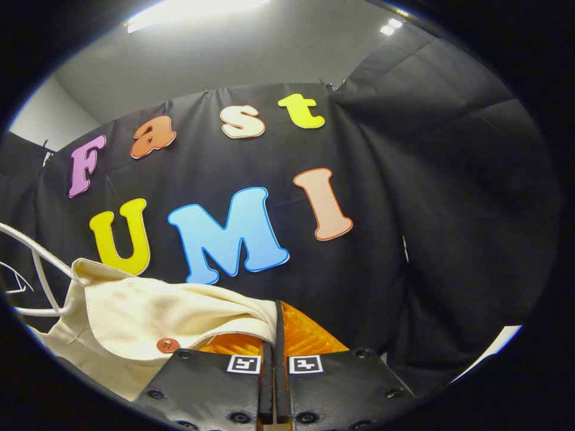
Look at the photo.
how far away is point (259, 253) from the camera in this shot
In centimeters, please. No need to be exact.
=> About 60 centimetres.
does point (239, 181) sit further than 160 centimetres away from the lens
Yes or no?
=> No.
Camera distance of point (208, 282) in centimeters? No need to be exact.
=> About 53 centimetres.
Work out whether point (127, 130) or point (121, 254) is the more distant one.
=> Point (127, 130).
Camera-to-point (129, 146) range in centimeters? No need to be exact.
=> About 55 centimetres.
